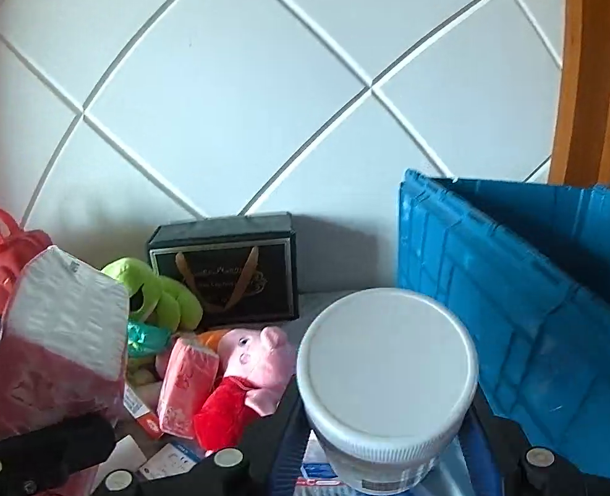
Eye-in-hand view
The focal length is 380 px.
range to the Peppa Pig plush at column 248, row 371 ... 18 inches
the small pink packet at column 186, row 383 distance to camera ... 17 inches
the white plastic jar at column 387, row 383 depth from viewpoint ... 3 inches
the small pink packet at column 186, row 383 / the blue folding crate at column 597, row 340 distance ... 17 inches
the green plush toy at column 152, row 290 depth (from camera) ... 22 inches
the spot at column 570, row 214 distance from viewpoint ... 23 inches
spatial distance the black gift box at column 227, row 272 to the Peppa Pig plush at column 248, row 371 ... 11 inches
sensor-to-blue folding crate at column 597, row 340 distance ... 7 inches
